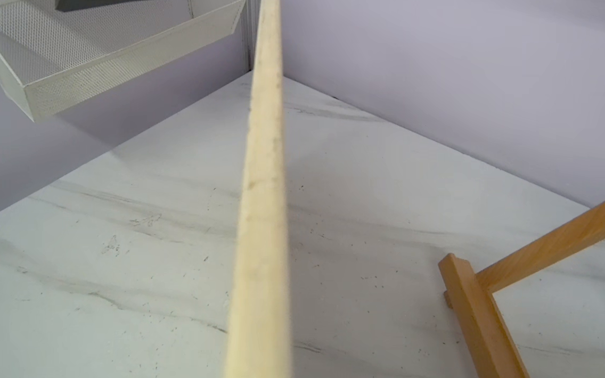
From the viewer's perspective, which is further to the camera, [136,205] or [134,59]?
[136,205]

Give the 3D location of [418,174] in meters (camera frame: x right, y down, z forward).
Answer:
(0.170, -0.018, 0.564)

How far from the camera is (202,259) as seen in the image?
43.1cm

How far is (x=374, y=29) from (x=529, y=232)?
1.215 ft

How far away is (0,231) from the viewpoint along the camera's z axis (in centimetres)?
44.2

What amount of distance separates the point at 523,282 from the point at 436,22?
355mm

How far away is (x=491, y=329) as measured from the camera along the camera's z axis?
33.9 centimetres

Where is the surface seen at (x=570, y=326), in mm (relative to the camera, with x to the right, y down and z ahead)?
(277, 136, 407)

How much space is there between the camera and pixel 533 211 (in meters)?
0.52

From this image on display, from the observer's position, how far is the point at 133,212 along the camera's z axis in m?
0.48

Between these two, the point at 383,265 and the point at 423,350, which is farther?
the point at 383,265

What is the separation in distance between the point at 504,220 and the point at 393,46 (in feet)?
1.00

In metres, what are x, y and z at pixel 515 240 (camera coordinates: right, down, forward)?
(0.264, 0.062, 0.485)

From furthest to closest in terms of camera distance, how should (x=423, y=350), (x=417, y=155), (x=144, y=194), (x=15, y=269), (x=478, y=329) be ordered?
(x=417, y=155)
(x=144, y=194)
(x=15, y=269)
(x=423, y=350)
(x=478, y=329)

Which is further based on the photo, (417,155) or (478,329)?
(417,155)

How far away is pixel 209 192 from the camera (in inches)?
20.24

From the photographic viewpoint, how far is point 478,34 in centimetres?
53.8

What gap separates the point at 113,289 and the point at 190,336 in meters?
0.12

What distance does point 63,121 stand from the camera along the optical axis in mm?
536

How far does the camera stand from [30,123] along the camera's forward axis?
0.50 m

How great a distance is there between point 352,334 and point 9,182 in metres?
0.54

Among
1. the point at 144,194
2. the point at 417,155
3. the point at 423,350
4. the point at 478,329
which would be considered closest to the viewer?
the point at 478,329

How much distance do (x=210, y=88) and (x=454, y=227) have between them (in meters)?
0.52
